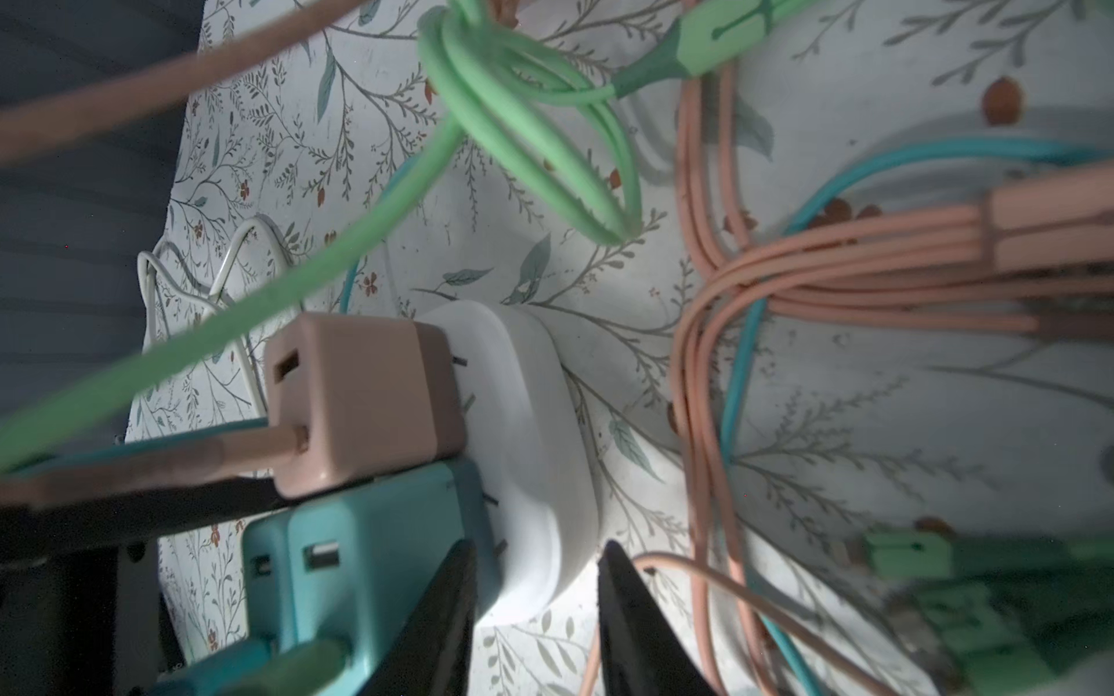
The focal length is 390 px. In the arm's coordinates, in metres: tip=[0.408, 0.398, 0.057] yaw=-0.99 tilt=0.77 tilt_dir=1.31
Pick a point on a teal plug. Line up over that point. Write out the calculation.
Teal plug: at (721, 27)
Spot straight below the gripper: (570, 533)
Error right in the image ≈ 0.043 m
Error up in the image ≈ 0.125 m
Image right, in the arm's axes = (cos(yaw), sin(yaw)) = (cos(-0.99), sin(-0.99)) = (0.549, -0.836)
Image up, in the arm's axes = (-sin(yaw), cos(yaw)) = (0.836, 0.549)
Move = error right · image right + error up · image up = 0.043 · (0.549, -0.836) + 0.125 · (0.836, 0.549) = (0.128, 0.033) m
Target = tip + move = (0.408, 0.398) + (0.128, 0.033) = (0.536, 0.431) m
Length of the move = √(0.128² + 0.033²) = 0.132 m
Lined up before moving (within 0.02 m)? 0.132 ≥ 0.02, so no
